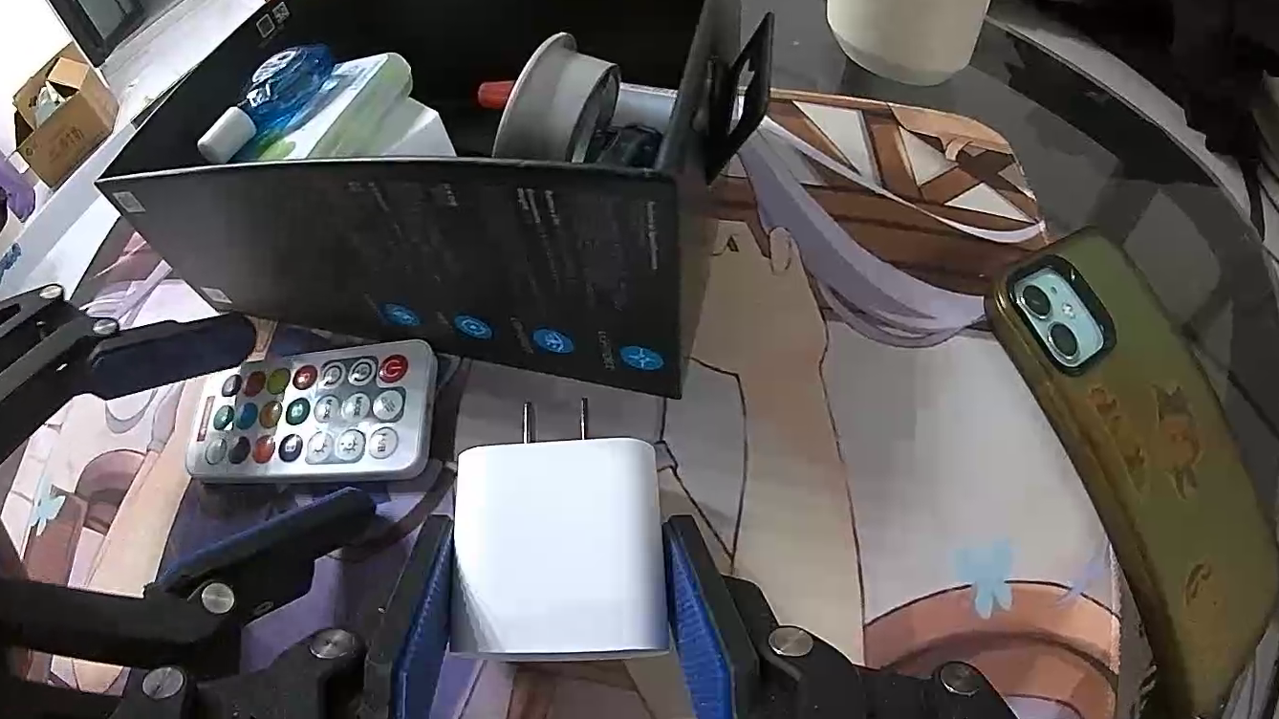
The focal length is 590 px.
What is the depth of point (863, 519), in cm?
12.2
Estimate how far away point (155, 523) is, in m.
0.156
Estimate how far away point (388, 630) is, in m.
0.082
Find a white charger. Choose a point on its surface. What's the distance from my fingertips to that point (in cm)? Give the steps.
Where the fingertips would meet: at (563, 551), depth ~ 12.9 cm
White charger: at (555, 535), depth ~ 10.5 cm
Ahead = object depth - fingertip depth = 10.5 - 12.9 = -2.4 cm
Right of the fingertips ~ -0.2 cm
Down from the fingertips ~ -1.0 cm
Straight-line distance = sqrt(ahead**2 + right**2 + down**2) = sqrt((-2.4)**2 + (-0.2)**2 + (-1.0)**2) = 2.6 cm
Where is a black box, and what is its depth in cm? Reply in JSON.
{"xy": [555, 268], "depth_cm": 11.1}
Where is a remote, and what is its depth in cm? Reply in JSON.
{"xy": [342, 414], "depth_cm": 15.3}
